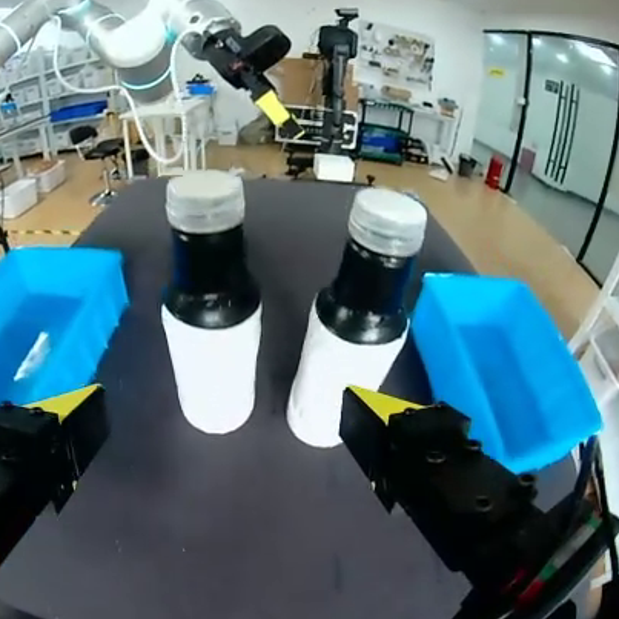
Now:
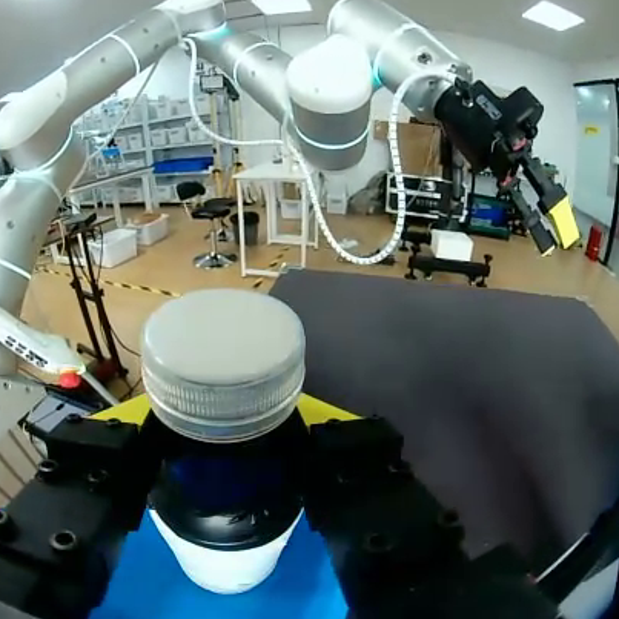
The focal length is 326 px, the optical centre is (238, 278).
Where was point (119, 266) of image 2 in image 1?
[22, 215]
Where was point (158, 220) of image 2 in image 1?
[55, 167]
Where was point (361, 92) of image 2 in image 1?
[152, 48]
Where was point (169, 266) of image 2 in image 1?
[68, 208]
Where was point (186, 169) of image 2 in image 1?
[82, 115]
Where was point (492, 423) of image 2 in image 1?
[259, 258]
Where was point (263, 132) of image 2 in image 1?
hidden
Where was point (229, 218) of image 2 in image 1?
[120, 157]
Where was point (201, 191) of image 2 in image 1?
[94, 134]
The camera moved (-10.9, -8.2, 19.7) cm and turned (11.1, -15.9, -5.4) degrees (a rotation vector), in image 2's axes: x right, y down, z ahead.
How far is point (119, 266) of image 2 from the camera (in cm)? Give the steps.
In image 1: (22, 215)
Lens distortion: too large to triangulate
Estimated depth ≈ 263.0 cm
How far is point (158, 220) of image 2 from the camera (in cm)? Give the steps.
In image 1: (55, 167)
Lens distortion: too large to triangulate
Estimated depth ≈ 308.3 cm
